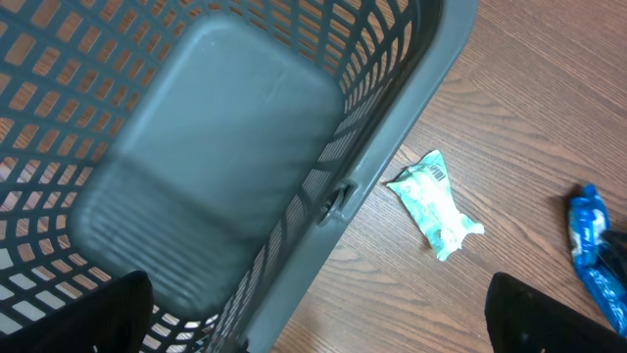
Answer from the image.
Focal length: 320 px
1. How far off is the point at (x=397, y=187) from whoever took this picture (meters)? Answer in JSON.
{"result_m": 0.436}
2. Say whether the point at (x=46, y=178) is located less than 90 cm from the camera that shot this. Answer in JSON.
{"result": true}
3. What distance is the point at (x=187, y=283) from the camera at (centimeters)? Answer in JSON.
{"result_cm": 41.4}
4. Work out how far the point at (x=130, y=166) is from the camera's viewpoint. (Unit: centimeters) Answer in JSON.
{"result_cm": 41.6}
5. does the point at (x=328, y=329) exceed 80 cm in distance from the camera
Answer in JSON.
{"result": false}
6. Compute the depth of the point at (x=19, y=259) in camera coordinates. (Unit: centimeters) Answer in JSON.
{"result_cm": 33.0}
